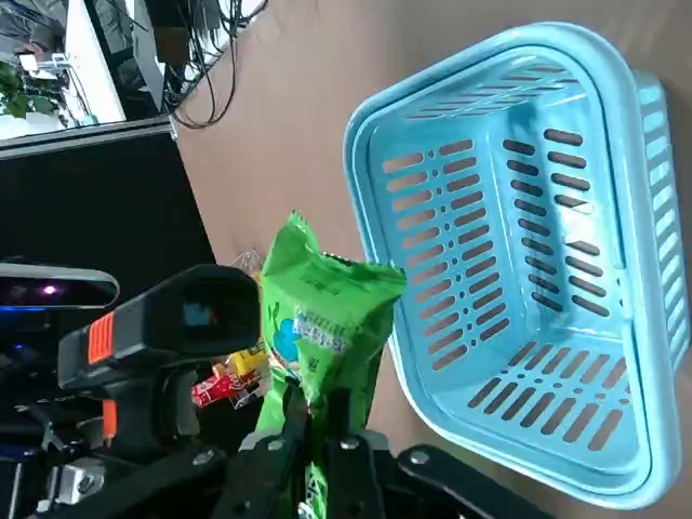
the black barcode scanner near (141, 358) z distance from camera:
18 centimeters
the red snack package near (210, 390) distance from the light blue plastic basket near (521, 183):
82 centimeters
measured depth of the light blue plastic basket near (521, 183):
45 centimeters
